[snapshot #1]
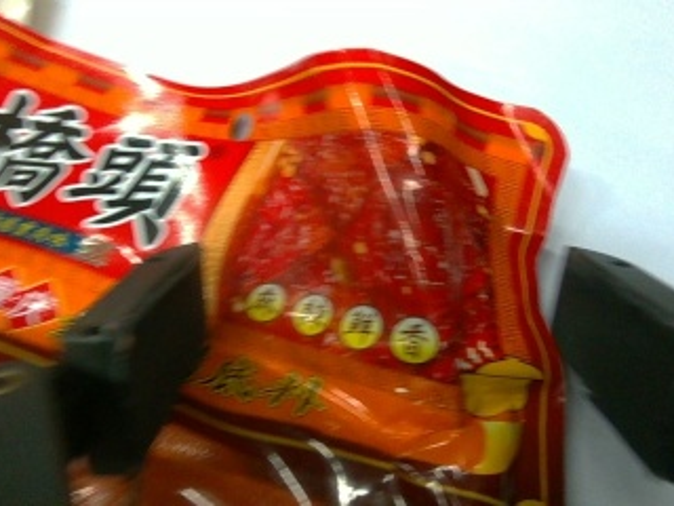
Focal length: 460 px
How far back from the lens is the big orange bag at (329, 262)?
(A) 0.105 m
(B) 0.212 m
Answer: A
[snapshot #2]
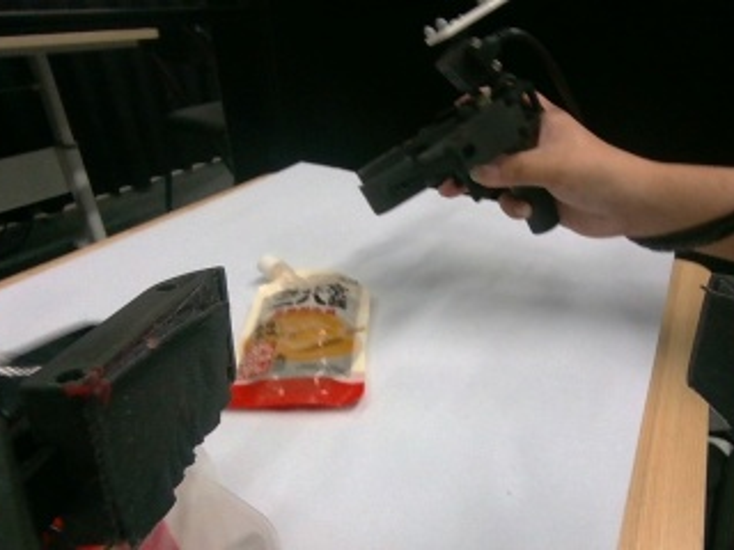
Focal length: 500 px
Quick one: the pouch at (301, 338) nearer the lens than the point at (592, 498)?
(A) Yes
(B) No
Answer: B
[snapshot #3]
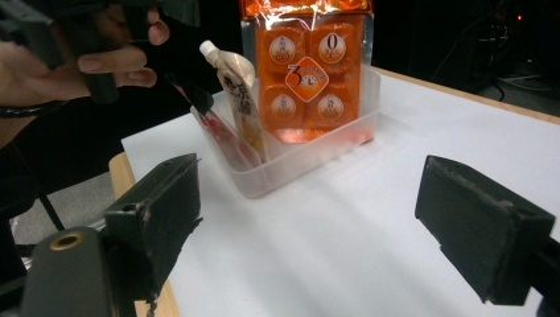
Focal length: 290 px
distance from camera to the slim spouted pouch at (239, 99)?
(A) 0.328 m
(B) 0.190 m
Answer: A
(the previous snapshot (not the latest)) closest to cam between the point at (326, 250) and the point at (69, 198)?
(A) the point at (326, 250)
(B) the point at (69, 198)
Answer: A
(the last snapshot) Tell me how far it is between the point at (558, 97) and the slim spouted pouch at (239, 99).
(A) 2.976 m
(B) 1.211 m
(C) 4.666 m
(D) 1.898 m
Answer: D
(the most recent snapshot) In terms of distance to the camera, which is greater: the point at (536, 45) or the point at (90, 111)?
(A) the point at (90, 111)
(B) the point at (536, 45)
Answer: B
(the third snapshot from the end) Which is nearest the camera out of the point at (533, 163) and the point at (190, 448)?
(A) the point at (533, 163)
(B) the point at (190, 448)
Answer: B
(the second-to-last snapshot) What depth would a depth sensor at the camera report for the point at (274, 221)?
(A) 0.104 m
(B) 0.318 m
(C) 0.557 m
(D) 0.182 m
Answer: C
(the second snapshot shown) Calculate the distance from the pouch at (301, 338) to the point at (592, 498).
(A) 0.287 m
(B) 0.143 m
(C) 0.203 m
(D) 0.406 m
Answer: C
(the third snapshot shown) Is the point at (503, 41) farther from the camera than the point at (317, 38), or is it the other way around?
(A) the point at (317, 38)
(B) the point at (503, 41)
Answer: B
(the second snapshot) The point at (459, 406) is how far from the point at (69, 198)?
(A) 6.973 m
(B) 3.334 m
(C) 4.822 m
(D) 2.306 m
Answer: D
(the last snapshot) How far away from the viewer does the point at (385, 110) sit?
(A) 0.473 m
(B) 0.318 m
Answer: A
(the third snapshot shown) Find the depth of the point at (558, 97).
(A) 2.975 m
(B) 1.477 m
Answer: B
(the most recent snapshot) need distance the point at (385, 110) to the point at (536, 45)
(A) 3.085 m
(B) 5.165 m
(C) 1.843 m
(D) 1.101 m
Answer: C
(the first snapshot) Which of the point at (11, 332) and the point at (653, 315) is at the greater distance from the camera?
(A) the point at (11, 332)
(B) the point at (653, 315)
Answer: A
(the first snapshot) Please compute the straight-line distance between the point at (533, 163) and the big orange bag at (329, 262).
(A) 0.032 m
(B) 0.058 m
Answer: B
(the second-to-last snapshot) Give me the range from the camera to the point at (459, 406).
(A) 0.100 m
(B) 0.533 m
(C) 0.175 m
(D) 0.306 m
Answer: D
